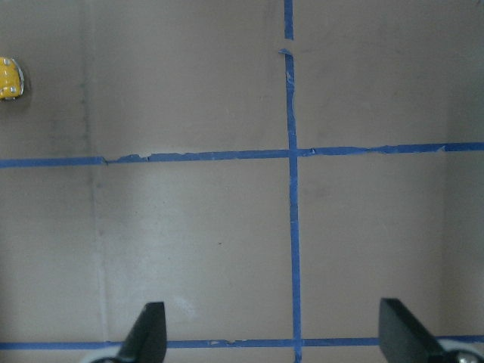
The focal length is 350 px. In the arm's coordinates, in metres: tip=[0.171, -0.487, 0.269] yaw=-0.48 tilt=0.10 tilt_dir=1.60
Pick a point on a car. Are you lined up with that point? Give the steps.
Car: pixel (10, 72)
Where the gripper would land: (265, 227)
Offset right in the image ≈ -0.301 m
Offset up in the image ≈ 0.193 m
Image right, in the arm's axes = (cos(yaw), sin(yaw)) = (cos(-0.48), sin(-0.48)) = (0.887, -0.462)
Image up, in the arm's axes = (-sin(yaw), cos(yaw)) = (0.462, 0.887)
Move = offset right × image right + offset up × image up = -0.301 × (0.887, -0.462) + 0.193 × (0.462, 0.887) = (-0.178, 0.310) m
Goal = tip + move = (0.171, -0.487) + (-0.178, 0.310) = (-0.007, -0.177) m
Distance to move = √((-0.178)² + 0.310²) = 0.357 m
Lined up (within 0.02 m)? 0.357 ≥ 0.02, so no
